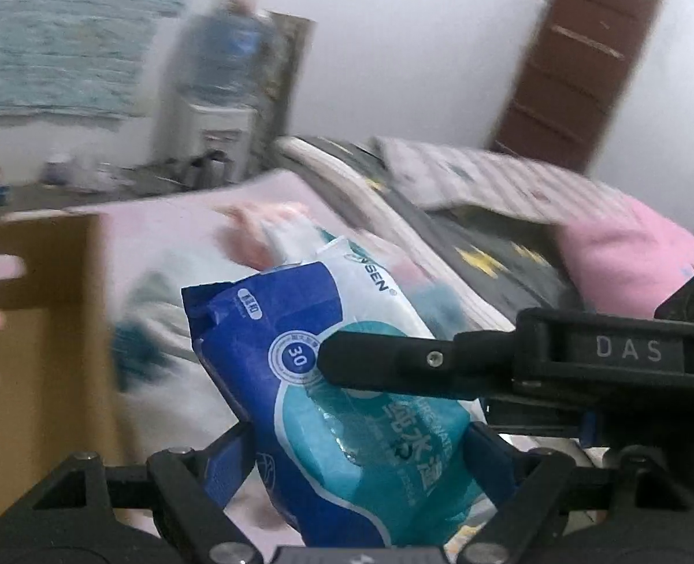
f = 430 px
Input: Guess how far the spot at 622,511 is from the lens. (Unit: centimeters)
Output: 6.1
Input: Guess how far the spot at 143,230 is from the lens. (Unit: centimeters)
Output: 59.2
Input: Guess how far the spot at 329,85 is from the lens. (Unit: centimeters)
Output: 203.7
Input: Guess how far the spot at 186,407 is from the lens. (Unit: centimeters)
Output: 28.7
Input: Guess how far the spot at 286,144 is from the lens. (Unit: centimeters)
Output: 88.3
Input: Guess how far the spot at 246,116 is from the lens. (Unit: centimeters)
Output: 169.3
